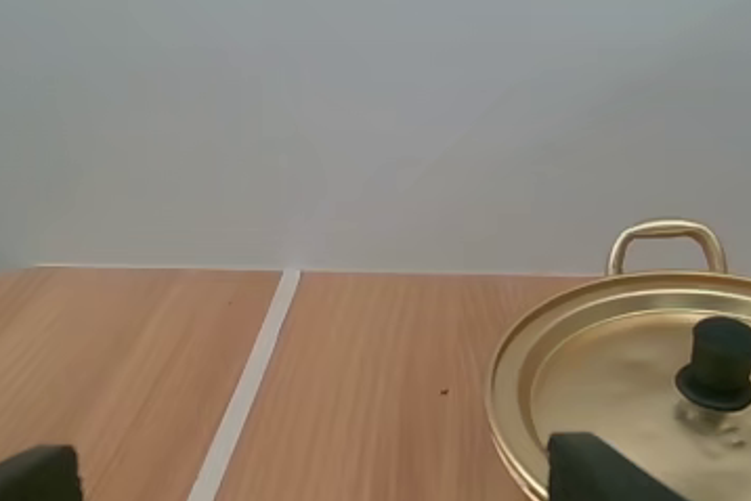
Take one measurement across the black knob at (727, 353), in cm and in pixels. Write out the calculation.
Real size ≈ 3.2 cm
Edges: (708, 407), (739, 322)
Size in pixels = √((739 - 708)² + (407 - 322)²) = 90 px
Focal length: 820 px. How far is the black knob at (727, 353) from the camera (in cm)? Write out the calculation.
Depth = focal length × real size / size in pixels = 820 × 3.2 / 90 = 29.2 cm
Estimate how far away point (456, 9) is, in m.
0.430
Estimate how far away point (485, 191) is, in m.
0.488
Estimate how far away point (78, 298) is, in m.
0.526
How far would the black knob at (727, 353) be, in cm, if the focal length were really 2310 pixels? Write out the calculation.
Depth = focal length × real size / size in pixels = 2310 × 3.2 / 90 = 82.1 cm
